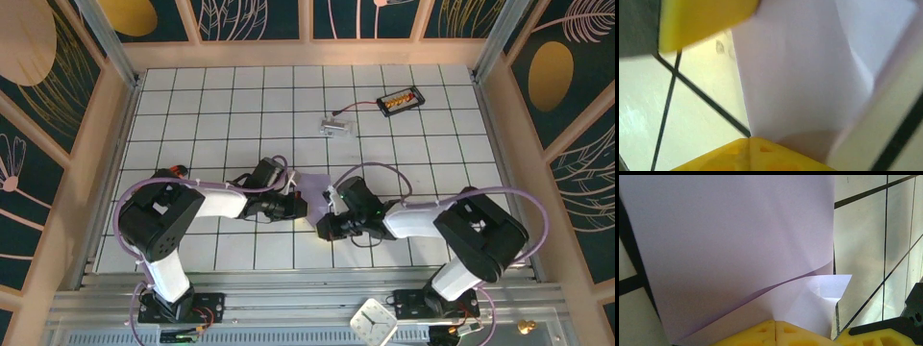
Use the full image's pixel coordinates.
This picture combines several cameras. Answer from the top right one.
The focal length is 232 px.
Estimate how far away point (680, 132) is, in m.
0.128
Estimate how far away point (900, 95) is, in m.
0.062
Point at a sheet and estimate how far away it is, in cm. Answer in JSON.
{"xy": [797, 69], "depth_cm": 8.1}
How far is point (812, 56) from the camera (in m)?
0.077
